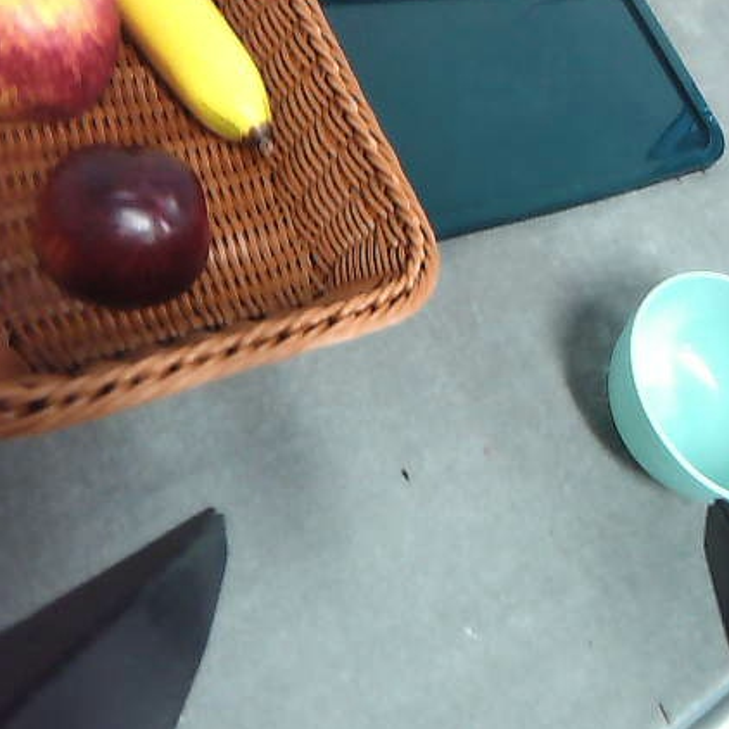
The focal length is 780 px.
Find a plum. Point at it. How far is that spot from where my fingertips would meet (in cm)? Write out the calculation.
Where the fingertips would meet: pixel (475, 526), depth: about 12.3 cm
Plum: pixel (121, 225), depth: about 27.8 cm
Ahead = object depth - fingertip depth = 27.8 - 12.3 = 15.5 cm
Right of the fingertips: about -12.4 cm
Down from the fingertips: about -6.9 cm
Total distance = sqrt(ahead^2 + right^2 + down^2) = sqrt(15.5^2 + (-12.4)^2 + (-6.9)^2) = 21.0 cm
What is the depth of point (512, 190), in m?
0.443
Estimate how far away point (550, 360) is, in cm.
41.3
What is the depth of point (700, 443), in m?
0.425
